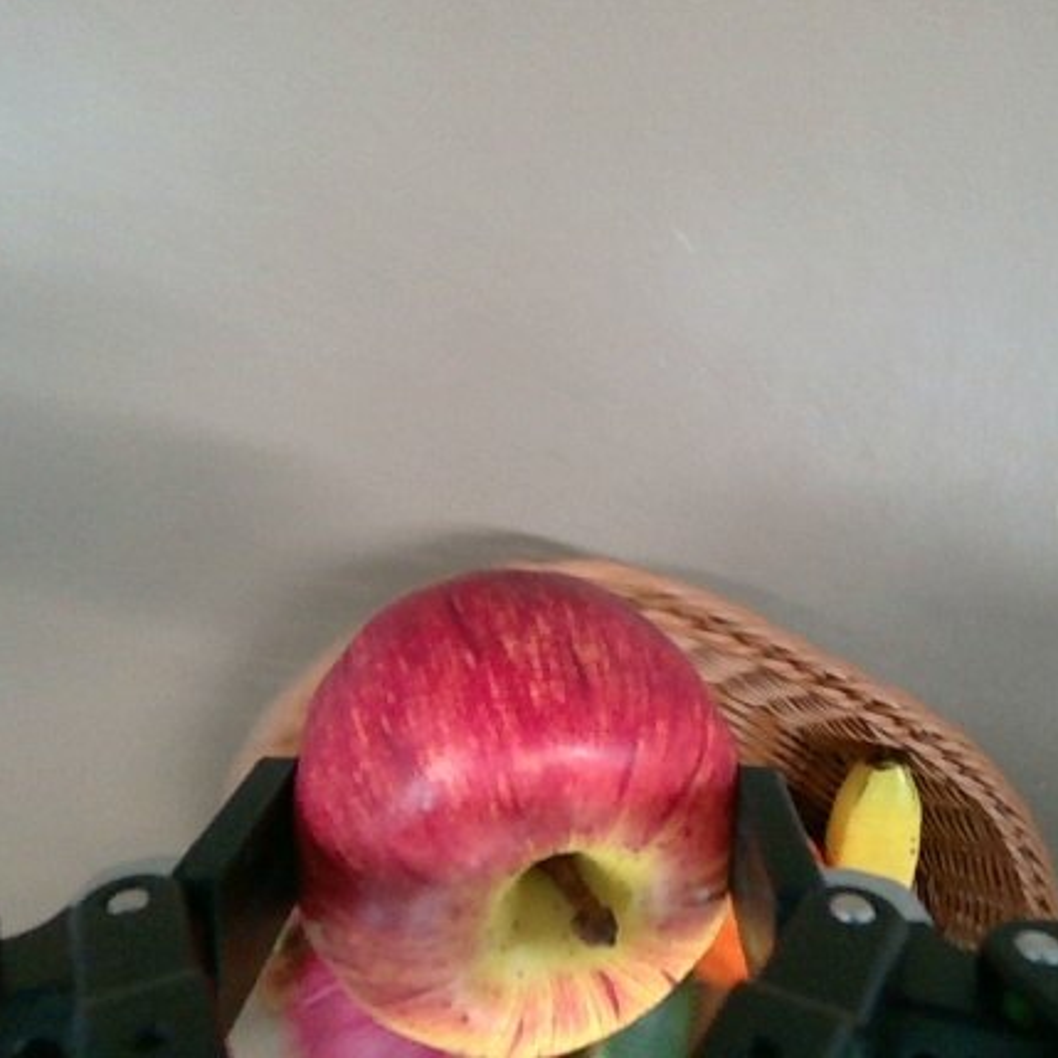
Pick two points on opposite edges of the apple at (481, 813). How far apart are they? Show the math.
Actual size ~ 6.2 cm
Edges: (297, 813), (731, 813)
Apparent size = 731 - 297 = 434 px
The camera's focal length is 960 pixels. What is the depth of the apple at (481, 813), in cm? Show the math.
Distance from the camera = focal length * actual size / apparent size = 960 * 6.2 / 434 = 13.7 cm
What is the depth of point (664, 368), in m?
0.402
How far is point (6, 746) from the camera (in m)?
0.399
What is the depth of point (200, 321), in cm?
38.0
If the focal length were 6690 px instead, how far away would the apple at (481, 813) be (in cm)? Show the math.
Distance from the camera = focal length * actual size / apparent size = 6690 * 6.2 / 434 = 95.6 cm
